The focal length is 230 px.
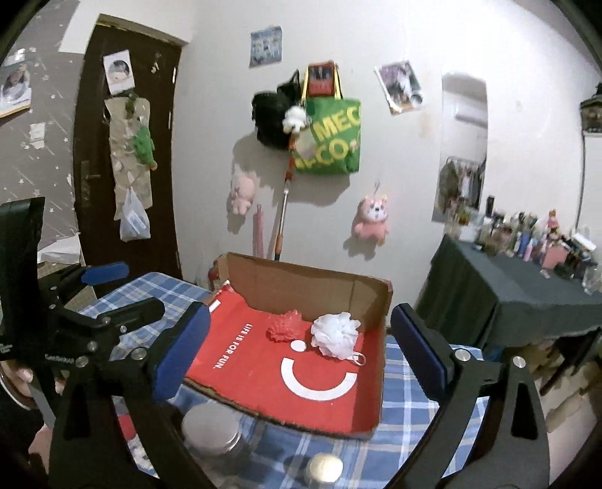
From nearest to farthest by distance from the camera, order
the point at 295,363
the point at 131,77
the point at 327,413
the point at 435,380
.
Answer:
the point at 435,380 < the point at 327,413 < the point at 295,363 < the point at 131,77

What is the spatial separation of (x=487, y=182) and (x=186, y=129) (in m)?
1.951

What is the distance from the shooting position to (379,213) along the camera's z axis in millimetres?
1117

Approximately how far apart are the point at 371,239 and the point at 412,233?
238 millimetres

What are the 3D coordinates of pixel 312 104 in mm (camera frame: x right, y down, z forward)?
(64, -625, 943)

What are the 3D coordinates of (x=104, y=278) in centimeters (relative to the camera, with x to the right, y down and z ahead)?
(-20.3, 4.0, 17.7)

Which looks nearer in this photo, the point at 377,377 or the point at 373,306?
the point at 377,377

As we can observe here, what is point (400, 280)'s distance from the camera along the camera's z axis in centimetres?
128.2

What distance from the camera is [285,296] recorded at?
49.7cm

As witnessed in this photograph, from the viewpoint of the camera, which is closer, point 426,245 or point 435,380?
point 435,380

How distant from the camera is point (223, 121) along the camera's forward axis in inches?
50.54

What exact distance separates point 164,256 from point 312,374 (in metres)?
1.625

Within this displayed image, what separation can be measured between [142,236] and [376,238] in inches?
53.37

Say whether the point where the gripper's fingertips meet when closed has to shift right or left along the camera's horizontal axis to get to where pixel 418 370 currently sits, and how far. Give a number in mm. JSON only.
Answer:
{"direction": "right", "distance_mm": 48}

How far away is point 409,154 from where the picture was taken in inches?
41.52

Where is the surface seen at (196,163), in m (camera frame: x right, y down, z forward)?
(-0.712, -0.530, 1.437)

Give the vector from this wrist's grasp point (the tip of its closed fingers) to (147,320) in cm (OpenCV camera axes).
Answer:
(-10.8, 2.0, 0.2)

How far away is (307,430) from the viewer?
24.1cm

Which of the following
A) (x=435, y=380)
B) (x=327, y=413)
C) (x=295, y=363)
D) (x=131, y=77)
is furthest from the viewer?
(x=131, y=77)

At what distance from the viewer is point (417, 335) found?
0.268ft

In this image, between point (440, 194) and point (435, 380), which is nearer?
point (435, 380)

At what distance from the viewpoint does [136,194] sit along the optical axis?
3.920 feet

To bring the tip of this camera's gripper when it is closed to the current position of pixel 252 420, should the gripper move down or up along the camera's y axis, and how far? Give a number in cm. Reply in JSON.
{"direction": "down", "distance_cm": 22.7}

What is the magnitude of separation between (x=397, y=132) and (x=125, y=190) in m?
1.578

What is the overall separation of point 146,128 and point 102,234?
0.708 meters

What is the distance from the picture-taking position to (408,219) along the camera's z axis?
116.3cm

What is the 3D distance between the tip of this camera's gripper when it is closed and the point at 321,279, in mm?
334
